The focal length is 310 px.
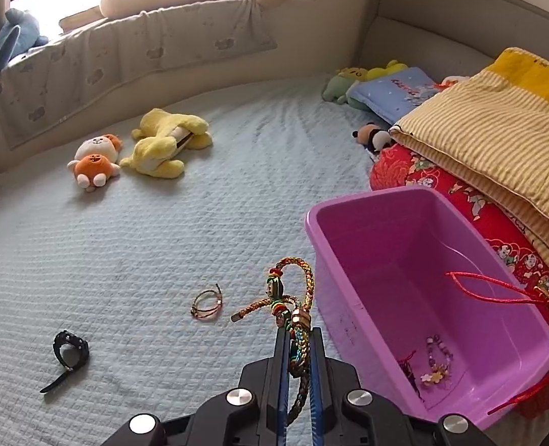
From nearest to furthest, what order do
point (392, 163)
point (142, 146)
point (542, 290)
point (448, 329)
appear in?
1. point (542, 290)
2. point (448, 329)
3. point (392, 163)
4. point (142, 146)

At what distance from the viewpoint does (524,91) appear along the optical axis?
0.467 metres

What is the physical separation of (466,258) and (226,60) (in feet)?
3.773

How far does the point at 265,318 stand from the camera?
19.86 inches

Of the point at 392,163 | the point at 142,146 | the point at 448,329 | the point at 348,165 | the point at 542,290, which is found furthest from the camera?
the point at 348,165

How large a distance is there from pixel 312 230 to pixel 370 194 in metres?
0.124

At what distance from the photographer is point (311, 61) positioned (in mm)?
1326

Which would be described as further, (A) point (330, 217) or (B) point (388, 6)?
(B) point (388, 6)

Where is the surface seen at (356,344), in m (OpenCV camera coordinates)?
(0.101, 0.151, 0.356)

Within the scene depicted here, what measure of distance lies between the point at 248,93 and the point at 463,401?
1210 mm

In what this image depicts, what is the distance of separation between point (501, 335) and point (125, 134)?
1162mm

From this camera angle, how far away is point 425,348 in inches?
18.00

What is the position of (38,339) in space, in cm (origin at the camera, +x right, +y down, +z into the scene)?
(-47.0, 20.5, 44.5)

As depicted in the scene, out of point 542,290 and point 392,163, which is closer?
point 542,290

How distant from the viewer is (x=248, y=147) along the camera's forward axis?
0.890 meters

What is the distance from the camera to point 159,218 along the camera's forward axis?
675mm

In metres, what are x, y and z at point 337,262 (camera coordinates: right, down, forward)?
(0.074, 0.047, 0.361)

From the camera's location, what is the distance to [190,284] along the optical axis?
55.1cm

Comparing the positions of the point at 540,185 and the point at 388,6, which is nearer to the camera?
the point at 540,185

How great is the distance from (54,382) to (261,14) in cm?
135.4

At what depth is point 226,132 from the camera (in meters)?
0.958

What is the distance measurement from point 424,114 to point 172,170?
1.992ft

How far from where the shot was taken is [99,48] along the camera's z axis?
2.831 ft
